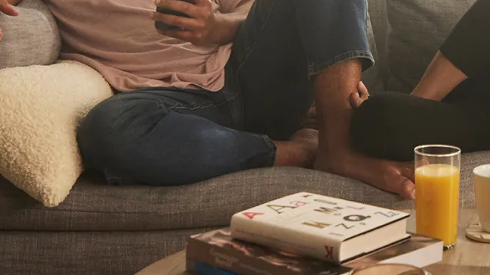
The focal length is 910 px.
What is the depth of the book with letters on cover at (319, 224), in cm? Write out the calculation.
Edges: (237, 212), (395, 243)
Physical size: about 18.1 cm
Size in pixels = sqrt((395 - 237)^2 + (243 - 212)^2) = 161 px
Distance = focal length * physical size / size in pixels = 910 * 18.1 / 161 = 102.3 cm
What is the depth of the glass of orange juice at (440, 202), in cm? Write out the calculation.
Edges: (444, 145), (444, 248)
Physical size: about 13.3 cm
Size in pixels = 248 - 145 = 103 px
Distance = focal length * physical size / size in pixels = 910 * 13.3 / 103 = 117.5 cm
